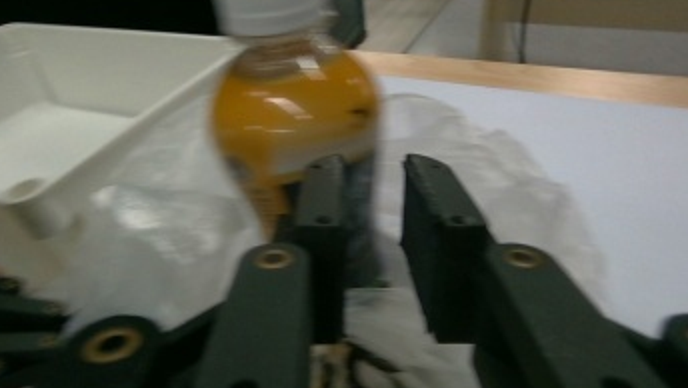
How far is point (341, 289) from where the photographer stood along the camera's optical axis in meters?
0.080

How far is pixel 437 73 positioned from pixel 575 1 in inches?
42.96

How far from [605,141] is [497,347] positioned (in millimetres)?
288

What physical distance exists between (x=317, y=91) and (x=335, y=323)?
7.3 cm

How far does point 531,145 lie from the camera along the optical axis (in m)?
0.311

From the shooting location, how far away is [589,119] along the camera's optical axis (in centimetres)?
32.7

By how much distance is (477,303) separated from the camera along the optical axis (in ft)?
0.262

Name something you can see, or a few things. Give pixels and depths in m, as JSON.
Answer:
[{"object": "bin", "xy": [47, 127], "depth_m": 0.425}, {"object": "bottle", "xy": [291, 109], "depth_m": 0.130}]

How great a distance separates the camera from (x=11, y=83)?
1.395 ft

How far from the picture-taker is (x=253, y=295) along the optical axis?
0.064 m

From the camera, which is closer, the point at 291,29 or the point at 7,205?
the point at 291,29

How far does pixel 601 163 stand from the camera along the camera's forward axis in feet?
0.939

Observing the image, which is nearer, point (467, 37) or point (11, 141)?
point (11, 141)

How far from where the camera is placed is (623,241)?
234 mm

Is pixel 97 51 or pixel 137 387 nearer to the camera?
pixel 137 387

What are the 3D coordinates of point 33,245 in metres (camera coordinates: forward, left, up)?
(0.213, 0.152, -0.025)

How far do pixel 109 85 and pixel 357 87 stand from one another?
14.22 inches

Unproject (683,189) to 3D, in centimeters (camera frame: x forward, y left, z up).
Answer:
(25.9, -20.5, 0.3)
